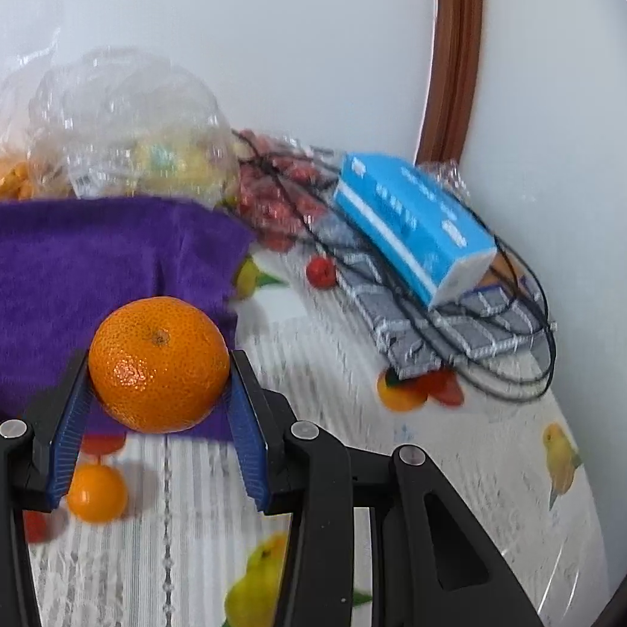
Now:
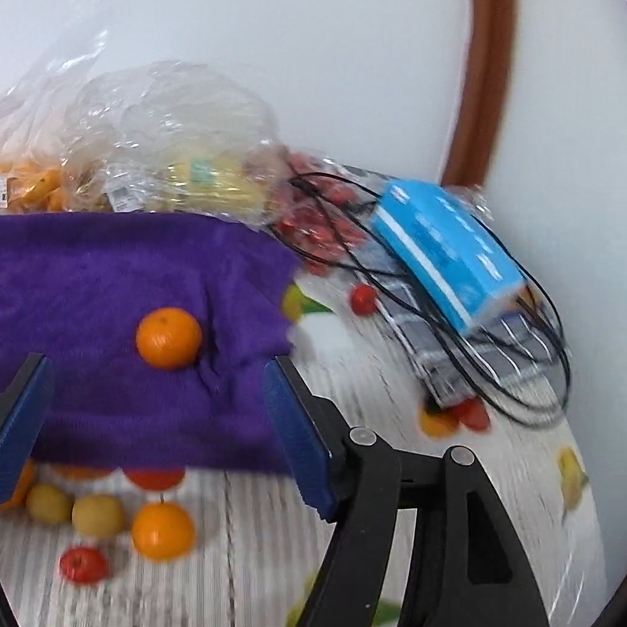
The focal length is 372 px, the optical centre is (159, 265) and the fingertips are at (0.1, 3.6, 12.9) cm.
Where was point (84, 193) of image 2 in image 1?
[49, 181]
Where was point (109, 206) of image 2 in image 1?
[73, 193]
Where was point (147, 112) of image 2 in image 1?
[100, 102]
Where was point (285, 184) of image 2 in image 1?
[245, 165]
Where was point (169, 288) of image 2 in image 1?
[125, 265]
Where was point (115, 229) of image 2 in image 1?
[76, 213]
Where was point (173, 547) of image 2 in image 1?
[102, 507]
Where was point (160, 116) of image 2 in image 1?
[112, 104]
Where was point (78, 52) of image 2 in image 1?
[33, 49]
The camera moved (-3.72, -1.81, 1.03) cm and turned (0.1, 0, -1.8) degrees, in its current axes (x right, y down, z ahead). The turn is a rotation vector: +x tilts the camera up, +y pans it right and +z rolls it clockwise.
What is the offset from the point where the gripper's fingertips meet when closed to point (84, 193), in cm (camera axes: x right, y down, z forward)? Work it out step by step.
Same point in image 1: (49, 181)
Lens distortion: too large to triangulate
Depth by eye ≈ 35.9 cm
Right of the camera ≈ -7.4 cm
Down from the camera ≈ -7.2 cm
Offset = (right, down, depth) − fingertips = (-7.4, -7.2, 35.9) − (0.1, 3.6, 12.9) = (-7.5, -10.8, 23.0) cm
Would closing now pinch that exact spot? no
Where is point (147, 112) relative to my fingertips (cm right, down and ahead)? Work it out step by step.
Same point in image 1: (100, 102)
Lens distortion: too large to triangulate
Depth by eye ≈ 20.8 cm
Right of the camera ≈ -0.7 cm
Down from the camera ≈ -9.1 cm
Offset = (right, down, depth) − fingertips = (-0.7, -9.1, 20.8) − (0.1, 3.6, 12.9) = (-0.8, -12.7, 7.9) cm
Would closing now pinch that exact spot? no
